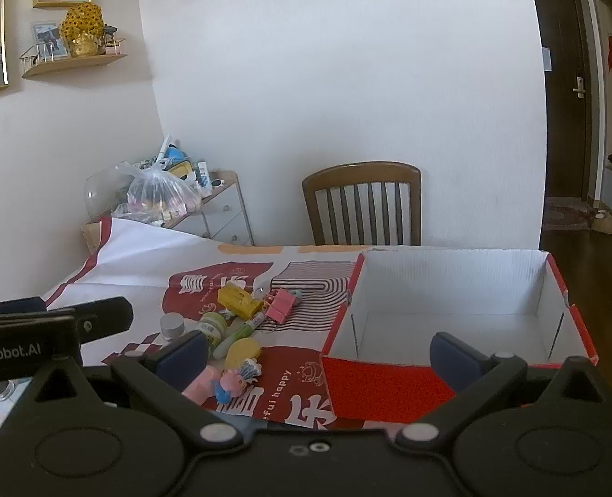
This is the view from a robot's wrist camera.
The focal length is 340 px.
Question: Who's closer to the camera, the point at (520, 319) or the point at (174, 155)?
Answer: The point at (520, 319).

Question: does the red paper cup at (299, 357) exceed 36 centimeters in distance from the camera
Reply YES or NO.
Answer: No red paper cup in view.

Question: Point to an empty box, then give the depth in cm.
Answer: (457, 303), 47.2 centimeters

